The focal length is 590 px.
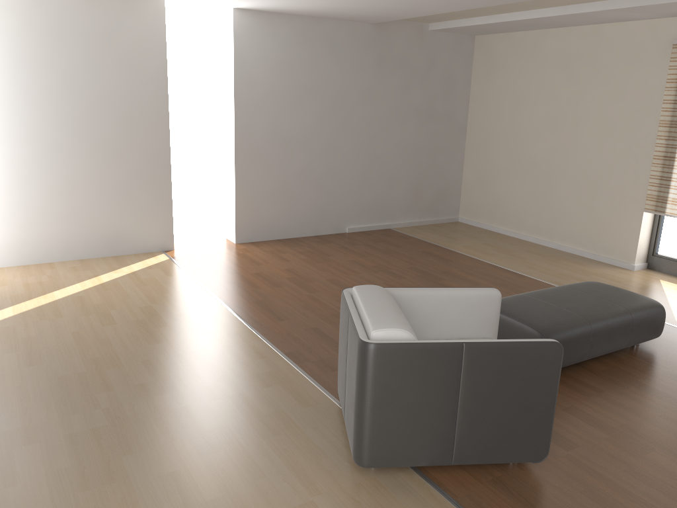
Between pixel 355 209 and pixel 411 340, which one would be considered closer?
pixel 411 340

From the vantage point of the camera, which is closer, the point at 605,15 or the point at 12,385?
the point at 12,385

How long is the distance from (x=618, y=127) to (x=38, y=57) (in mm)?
5743

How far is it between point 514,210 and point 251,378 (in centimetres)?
504

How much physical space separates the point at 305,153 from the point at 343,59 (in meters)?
1.18

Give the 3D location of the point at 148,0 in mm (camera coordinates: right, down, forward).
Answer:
(-1821, -2423, 5617)

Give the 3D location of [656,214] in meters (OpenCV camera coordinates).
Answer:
(3.33, -0.41, 6.15)

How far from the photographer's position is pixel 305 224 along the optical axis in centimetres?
712

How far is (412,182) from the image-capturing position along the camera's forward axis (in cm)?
782

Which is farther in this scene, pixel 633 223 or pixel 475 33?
pixel 475 33

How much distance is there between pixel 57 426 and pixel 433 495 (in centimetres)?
189

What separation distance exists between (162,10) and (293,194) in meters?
2.38

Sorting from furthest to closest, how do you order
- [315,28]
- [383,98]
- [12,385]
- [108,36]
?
[383,98]
[315,28]
[108,36]
[12,385]

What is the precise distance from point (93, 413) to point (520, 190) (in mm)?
5845

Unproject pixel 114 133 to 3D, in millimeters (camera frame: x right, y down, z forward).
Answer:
(-2193, -1182, 5745)

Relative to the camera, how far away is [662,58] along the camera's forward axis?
5.73 meters

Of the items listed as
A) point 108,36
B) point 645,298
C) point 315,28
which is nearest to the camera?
point 645,298

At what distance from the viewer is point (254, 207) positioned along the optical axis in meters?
6.71

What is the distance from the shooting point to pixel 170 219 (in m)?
6.24

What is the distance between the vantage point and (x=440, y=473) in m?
2.70

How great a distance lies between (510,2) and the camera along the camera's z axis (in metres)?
5.14

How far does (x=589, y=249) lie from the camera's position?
665 cm

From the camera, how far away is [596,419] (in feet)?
10.6
